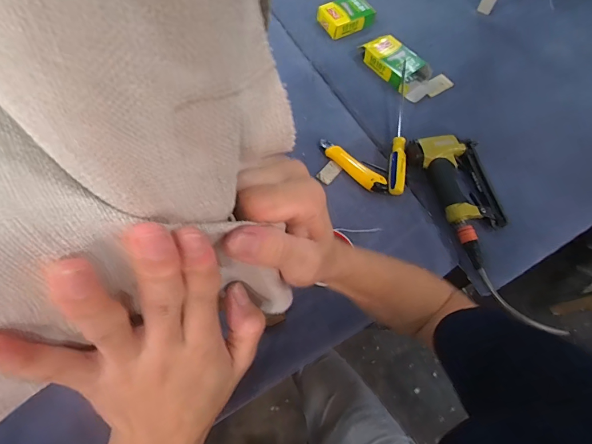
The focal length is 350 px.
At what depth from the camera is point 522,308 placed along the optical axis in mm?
1607

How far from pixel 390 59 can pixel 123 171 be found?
2.375 ft

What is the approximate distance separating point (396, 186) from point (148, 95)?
1.830ft

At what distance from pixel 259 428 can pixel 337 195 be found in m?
0.915

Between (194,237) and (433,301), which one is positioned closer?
(194,237)

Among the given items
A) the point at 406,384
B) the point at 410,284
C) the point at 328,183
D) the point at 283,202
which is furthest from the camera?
the point at 406,384

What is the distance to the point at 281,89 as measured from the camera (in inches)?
6.51

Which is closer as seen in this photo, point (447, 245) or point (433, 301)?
point (433, 301)

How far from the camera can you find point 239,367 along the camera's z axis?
0.801 feet

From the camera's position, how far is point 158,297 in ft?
0.576

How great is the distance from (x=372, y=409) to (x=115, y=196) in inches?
26.15

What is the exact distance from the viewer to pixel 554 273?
4.767 feet

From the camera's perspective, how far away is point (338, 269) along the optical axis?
0.934 feet

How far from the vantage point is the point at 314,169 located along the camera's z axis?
2.226 ft

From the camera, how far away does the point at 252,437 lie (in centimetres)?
116.4

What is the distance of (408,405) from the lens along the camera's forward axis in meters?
1.149

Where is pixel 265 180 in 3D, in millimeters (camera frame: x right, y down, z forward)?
(-18, -25, 218)

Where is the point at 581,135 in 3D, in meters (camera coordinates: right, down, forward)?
(0.663, -0.201, 0.771)

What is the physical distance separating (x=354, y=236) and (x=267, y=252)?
0.444 meters

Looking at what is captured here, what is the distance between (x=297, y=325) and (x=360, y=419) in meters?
0.225

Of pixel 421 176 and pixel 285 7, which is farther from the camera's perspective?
pixel 285 7

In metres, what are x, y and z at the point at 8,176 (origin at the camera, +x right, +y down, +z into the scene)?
(-0.097, -0.015, 0.128)

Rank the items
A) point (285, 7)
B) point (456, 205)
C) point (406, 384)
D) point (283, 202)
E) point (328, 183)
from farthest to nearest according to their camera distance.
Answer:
point (406, 384) → point (285, 7) → point (328, 183) → point (456, 205) → point (283, 202)
